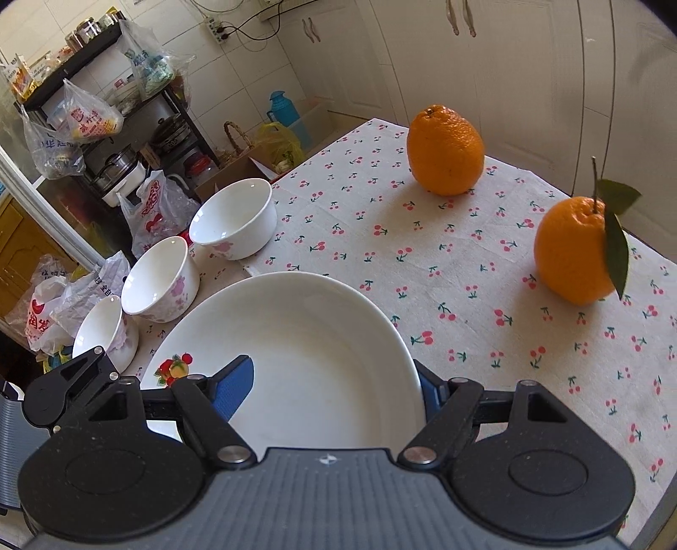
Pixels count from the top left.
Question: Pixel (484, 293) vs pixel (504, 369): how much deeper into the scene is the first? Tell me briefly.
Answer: 38 millimetres more distance.

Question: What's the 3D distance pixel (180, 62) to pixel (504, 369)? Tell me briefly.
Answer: Straight line: 1382 millimetres.

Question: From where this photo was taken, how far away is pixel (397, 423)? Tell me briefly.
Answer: 112 millimetres.

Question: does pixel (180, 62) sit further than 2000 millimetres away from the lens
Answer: No

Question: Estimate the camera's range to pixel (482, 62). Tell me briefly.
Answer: 671 millimetres from the camera.

